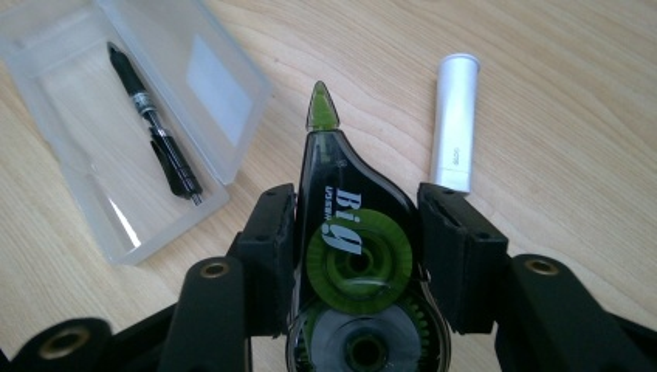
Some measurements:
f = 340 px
the white tube located at (453, 120) z distance from camera:
197 mm.
the surface at (478, 55) distance from viewpoint:
237 mm.
measured depth of the black pen located at (155, 129):
214 mm.
the dark correction-tape dispenser located at (349, 256) compared to the surface at (106, 161), nearer:
The dark correction-tape dispenser located at (349, 256).
viewer distance to the surface at (175, 73):
238 mm.
